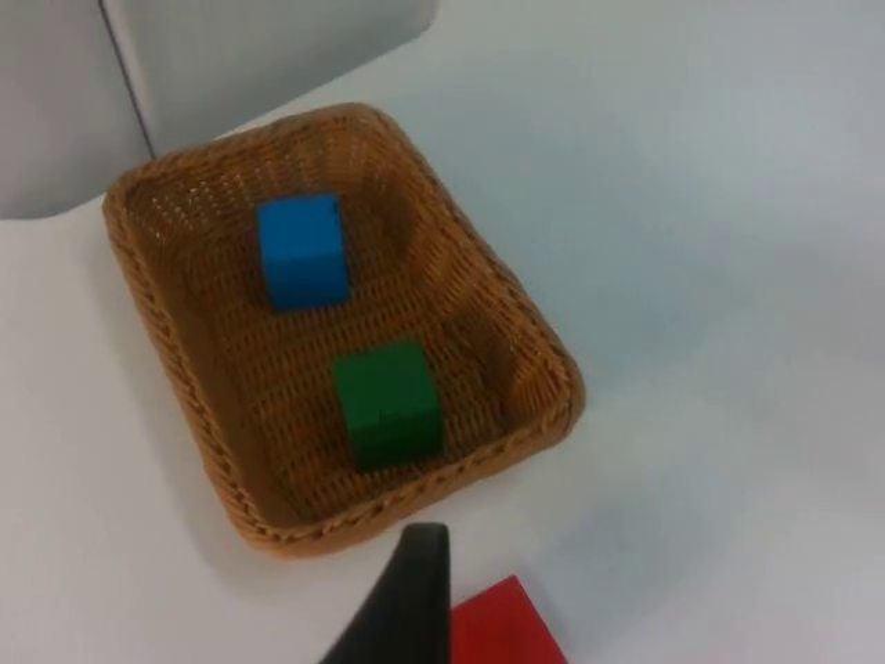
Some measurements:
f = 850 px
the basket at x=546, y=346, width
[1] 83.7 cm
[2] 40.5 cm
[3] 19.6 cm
3
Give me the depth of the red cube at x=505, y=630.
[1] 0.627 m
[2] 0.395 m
2
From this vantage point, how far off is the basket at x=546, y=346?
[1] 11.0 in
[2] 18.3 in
2
